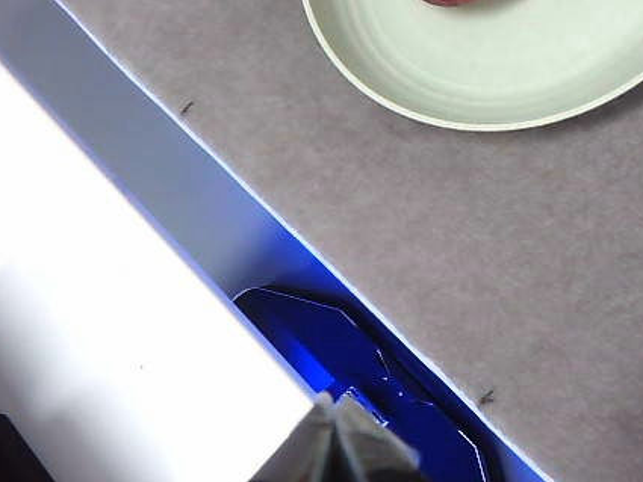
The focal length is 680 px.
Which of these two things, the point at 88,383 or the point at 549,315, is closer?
the point at 549,315

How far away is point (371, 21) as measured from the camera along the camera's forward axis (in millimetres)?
359

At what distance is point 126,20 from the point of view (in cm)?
40.2

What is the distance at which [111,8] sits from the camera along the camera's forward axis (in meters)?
0.406

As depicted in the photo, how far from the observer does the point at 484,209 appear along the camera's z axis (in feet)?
1.066

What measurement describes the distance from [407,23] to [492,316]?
15.5 centimetres

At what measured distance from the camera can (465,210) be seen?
0.327 meters

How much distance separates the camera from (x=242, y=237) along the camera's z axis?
1.200 metres

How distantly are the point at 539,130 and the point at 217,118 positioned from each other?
0.548ft

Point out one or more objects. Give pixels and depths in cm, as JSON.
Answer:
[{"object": "plate", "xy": [566, 47], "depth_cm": 32.5}]

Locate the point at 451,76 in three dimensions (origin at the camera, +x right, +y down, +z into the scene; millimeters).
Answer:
(64, -80, 339)

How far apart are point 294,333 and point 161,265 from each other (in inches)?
25.22

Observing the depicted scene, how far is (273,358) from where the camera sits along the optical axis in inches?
13.29

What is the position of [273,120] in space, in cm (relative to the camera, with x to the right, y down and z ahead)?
(-2.5, -6.4, 36.5)

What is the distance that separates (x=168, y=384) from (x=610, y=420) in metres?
0.211

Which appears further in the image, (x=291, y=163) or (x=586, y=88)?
(x=291, y=163)

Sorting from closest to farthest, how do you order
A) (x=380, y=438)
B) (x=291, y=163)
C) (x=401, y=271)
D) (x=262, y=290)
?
1. (x=380, y=438)
2. (x=401, y=271)
3. (x=291, y=163)
4. (x=262, y=290)

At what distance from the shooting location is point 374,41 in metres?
0.356
